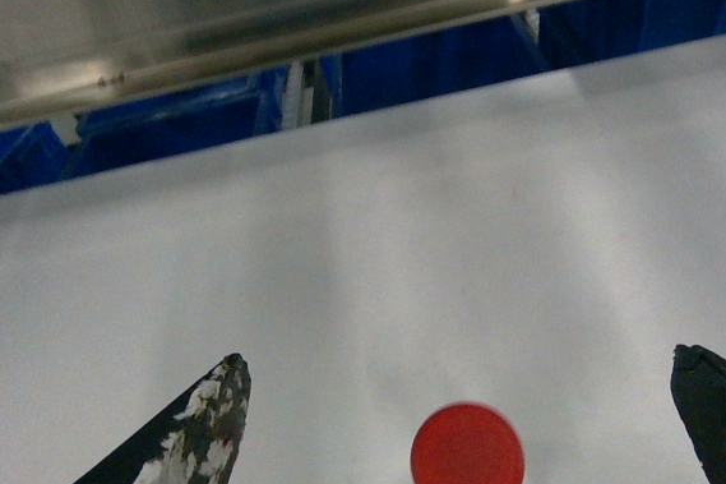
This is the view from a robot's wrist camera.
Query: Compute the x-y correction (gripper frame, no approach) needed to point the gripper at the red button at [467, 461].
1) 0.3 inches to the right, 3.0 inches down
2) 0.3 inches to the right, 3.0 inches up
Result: 1
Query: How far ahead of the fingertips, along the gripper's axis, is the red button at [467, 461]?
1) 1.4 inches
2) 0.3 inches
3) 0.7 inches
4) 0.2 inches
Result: 1
